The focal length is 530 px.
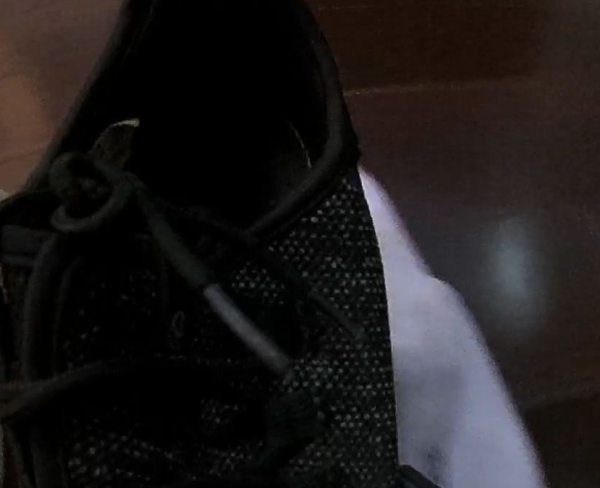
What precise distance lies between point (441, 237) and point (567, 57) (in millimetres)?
263

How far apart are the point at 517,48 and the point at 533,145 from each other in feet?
0.411

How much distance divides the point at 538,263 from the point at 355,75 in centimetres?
21.1

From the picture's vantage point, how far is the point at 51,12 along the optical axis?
53.9 cm

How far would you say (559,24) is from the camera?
48.7 centimetres

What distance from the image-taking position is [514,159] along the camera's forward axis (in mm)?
395

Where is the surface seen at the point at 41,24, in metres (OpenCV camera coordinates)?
(-0.277, -0.260, 0.528)

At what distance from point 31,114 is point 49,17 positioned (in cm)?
16.8

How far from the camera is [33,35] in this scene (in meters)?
0.519

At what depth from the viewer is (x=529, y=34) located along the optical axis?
475 millimetres

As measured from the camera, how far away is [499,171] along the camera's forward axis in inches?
15.30

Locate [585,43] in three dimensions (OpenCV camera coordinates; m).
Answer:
(0.291, -0.215, 0.472)

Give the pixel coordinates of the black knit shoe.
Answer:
[205,309]

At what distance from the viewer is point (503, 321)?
332 millimetres

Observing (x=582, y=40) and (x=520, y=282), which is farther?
(x=582, y=40)

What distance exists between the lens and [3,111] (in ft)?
1.500
